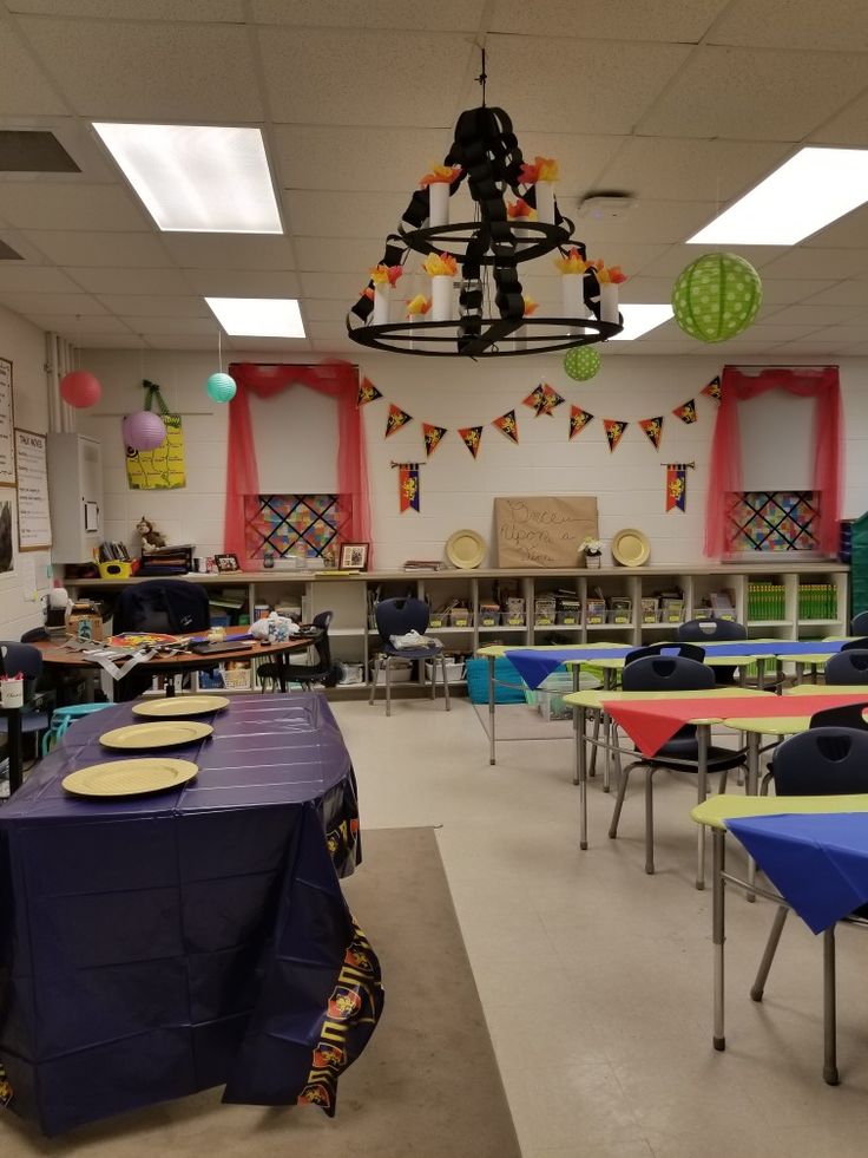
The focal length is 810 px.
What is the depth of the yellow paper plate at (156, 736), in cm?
263.1
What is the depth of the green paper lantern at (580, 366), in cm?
543.8
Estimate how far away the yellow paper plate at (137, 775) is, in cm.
218.8
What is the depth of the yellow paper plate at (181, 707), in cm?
300.8
